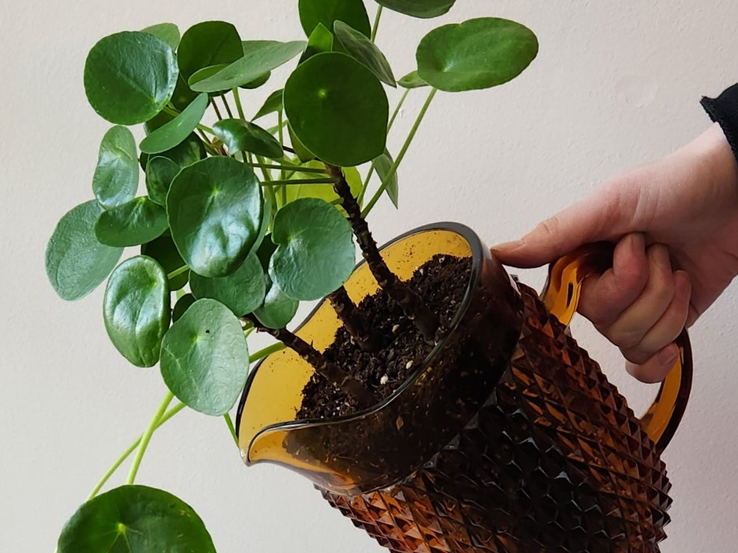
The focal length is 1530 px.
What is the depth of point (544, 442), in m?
0.753
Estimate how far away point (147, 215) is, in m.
0.725
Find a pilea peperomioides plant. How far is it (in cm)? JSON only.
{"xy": [236, 241], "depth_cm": 68.1}
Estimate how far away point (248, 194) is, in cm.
68.3
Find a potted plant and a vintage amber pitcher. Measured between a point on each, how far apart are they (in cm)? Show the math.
Potted plant: pixel (374, 340), depth ≈ 79.1 cm
Vintage amber pitcher: pixel (488, 446), depth ≈ 73.8 cm
Difference across the image ≈ 7.4 cm
Depth difference = 79.1 − 73.8 = 5.3 cm
Distance = √(difference across the image² + depth difference²) = √(7.4² + 5.3²) = 9.1 cm
